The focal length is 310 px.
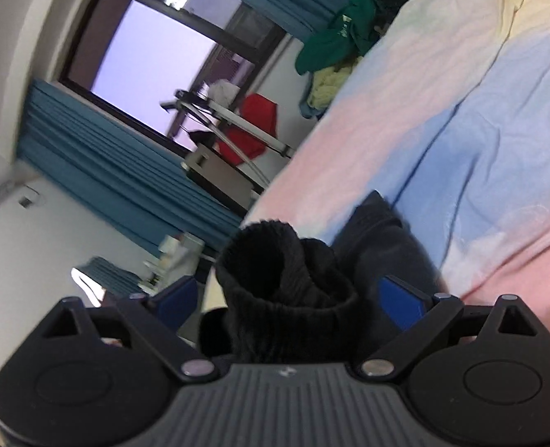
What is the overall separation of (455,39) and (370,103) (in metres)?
0.196

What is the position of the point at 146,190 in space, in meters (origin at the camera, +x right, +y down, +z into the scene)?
(-0.982, -0.247, 2.189)

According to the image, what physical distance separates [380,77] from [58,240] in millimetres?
2414

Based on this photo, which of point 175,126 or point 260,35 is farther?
point 175,126

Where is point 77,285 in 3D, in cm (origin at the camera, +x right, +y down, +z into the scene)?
(-140.2, 45.4, 182.9)

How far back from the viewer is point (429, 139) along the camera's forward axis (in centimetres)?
29.8

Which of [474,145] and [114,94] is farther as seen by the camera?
[114,94]

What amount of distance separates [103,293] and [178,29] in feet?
6.376

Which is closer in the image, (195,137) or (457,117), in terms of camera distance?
(457,117)

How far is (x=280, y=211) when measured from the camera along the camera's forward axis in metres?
0.647

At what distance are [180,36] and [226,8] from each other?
396 millimetres

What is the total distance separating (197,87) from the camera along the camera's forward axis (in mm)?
2041

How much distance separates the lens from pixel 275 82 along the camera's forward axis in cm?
181.3

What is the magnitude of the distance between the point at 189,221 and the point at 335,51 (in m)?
1.571

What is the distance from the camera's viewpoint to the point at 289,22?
1.524 metres

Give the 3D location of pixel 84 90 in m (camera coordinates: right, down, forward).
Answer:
(-1.621, -1.090, 2.048)

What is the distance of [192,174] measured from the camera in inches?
49.34

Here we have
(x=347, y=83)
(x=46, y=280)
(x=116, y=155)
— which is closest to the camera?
(x=347, y=83)

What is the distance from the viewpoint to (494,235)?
18.0 cm

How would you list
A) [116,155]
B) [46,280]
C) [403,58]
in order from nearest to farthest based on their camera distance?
1. [403,58]
2. [46,280]
3. [116,155]

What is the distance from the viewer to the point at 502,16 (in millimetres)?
247

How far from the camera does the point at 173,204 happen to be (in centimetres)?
223.7

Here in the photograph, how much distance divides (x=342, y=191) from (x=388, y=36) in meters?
0.416
